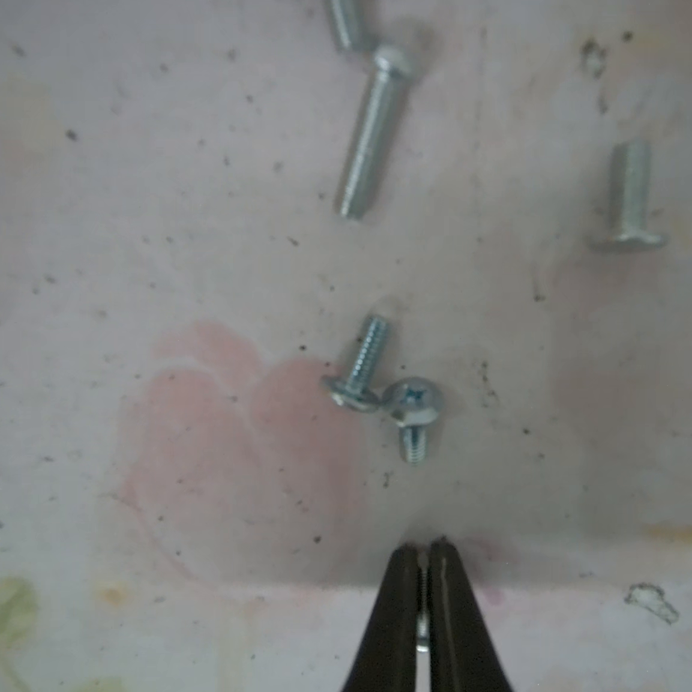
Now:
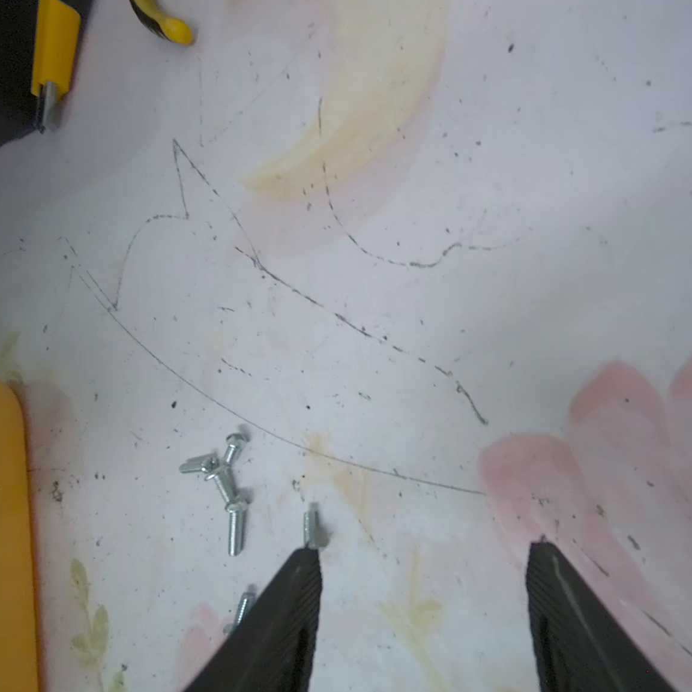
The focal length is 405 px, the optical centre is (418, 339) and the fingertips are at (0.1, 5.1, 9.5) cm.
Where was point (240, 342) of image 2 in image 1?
out of view
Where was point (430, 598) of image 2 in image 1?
out of view
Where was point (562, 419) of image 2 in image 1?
out of view
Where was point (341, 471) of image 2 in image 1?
out of view
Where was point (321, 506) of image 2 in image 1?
[655, 141]
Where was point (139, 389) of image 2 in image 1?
out of view
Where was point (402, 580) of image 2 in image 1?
out of view
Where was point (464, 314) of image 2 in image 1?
out of view
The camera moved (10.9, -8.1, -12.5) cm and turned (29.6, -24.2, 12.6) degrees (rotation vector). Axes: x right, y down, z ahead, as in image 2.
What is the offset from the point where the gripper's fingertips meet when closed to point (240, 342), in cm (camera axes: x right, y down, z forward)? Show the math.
Same point in image 1: out of view, so can't triangulate
Depth by eye: about 21.2 cm
Right of the camera = (x - centre x) * depth / focal length = (240 - 418) * 21.2 / 405 = -9.3 cm
Down from the camera = (y - centre y) * depth / focal length = (342 - 339) * 21.2 / 405 = 0.2 cm
From the fingertips = (right, down, depth) - fingertips = (-9.3, 0.2, 21.2) - (0.1, 5.1, 9.5) = (-9.4, -4.9, 11.7) cm
Between the fingers? no
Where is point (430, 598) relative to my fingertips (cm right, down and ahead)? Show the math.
Same point in image 1: out of view, so can't triangulate
Depth by eye: about 16.1 cm
Right of the camera: about 0.5 cm
Down from the camera: about 9.6 cm
From the fingertips = (right, down, depth) - fingertips = (0.5, 9.6, 16.1) - (0.1, 5.1, 9.5) = (0.4, 4.5, 6.6) cm
Between the fingers? no
